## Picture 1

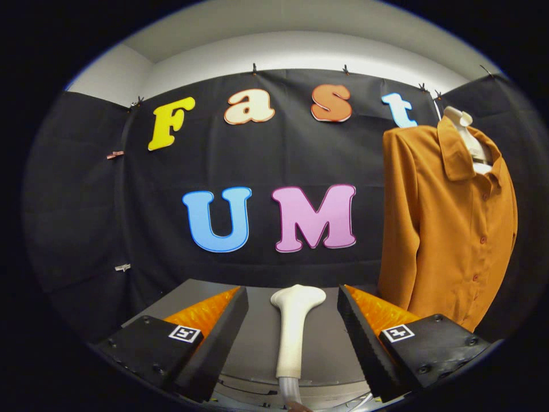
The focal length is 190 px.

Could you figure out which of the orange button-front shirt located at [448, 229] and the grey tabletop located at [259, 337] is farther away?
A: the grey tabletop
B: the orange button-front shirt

A

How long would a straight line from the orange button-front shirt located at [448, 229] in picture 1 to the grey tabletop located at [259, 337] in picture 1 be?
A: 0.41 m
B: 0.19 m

A

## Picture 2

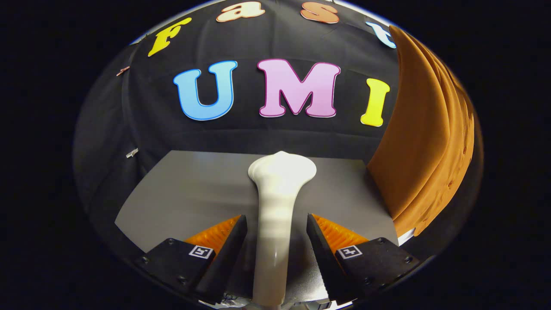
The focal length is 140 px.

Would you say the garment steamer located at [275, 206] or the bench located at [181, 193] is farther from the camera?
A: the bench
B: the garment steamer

A

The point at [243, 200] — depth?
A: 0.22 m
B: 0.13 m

A

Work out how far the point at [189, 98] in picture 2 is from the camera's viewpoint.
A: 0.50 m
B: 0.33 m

A

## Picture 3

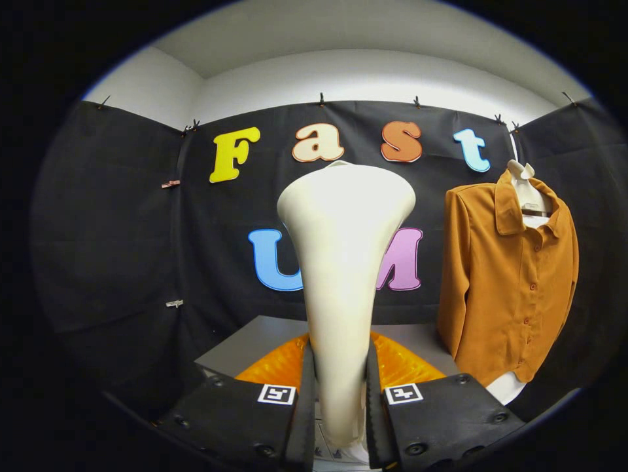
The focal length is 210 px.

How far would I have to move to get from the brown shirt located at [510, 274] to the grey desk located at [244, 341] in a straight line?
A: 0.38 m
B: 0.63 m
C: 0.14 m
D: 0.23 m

B

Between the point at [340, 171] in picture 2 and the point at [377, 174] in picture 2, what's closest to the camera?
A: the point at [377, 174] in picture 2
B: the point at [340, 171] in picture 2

A

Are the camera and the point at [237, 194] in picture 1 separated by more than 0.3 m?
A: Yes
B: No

A

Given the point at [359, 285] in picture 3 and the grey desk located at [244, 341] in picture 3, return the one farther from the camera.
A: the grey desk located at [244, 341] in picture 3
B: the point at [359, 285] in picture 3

A

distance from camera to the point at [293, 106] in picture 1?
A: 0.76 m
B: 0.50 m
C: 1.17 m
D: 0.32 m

A

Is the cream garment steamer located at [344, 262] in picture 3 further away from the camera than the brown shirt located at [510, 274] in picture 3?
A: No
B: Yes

A

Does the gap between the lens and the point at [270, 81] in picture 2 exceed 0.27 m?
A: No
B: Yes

B

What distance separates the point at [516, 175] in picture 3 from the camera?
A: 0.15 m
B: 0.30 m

B

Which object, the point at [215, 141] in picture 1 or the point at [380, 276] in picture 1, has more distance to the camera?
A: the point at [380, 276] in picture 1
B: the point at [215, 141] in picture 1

B

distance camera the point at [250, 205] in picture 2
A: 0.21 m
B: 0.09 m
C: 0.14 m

A

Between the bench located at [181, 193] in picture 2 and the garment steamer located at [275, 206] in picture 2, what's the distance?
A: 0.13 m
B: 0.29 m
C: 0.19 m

C

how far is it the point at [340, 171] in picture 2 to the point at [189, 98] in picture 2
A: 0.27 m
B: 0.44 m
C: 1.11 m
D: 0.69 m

D

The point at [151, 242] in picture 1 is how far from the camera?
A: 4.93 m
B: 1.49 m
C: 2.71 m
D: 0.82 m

D

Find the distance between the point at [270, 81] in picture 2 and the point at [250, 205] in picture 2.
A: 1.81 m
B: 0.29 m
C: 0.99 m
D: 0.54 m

D

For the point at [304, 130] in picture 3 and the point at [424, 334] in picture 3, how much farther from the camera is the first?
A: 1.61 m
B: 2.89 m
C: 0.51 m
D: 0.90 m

C

